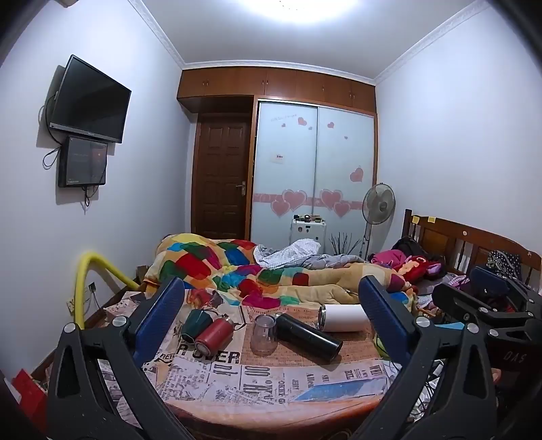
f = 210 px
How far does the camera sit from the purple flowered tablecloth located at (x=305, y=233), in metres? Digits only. No purple flowered tablecloth in view.
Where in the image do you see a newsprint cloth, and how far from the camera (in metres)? (x=236, y=376), 0.37 metres
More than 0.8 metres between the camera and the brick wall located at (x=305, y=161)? Not in the image.
